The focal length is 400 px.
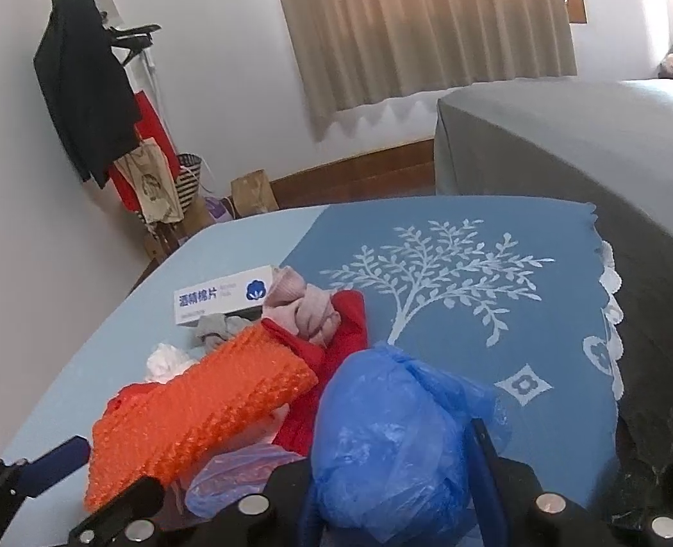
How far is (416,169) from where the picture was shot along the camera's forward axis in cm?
217.1

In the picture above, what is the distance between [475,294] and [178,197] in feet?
5.347

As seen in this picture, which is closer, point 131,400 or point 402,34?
point 131,400

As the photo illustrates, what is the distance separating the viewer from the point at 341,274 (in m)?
0.376

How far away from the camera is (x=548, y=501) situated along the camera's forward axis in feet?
0.207

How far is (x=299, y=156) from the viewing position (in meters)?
2.177

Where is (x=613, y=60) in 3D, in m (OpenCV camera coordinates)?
(1.639, -1.454, 1.778)

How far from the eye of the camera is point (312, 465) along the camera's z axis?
8.9 cm

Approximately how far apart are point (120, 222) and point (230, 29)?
112.5cm

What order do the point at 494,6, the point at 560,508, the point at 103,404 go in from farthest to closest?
the point at 494,6, the point at 103,404, the point at 560,508

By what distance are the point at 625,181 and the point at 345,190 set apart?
178.4 cm

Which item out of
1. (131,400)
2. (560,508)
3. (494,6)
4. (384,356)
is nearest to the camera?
(560,508)

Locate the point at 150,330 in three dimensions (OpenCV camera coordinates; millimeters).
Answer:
(-217, 58, 417)

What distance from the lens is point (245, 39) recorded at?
1795 millimetres

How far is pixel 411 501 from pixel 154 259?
1996mm

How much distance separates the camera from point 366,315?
1.016 ft

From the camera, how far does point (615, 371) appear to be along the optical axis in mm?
202

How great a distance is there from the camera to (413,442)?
90 mm

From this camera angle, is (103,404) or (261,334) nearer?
(261,334)

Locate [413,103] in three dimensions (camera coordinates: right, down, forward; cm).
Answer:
(38.5, -94.9, 201.1)

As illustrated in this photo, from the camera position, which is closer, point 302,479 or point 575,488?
point 302,479

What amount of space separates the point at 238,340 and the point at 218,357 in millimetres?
18

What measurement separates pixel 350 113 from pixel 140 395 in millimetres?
2069
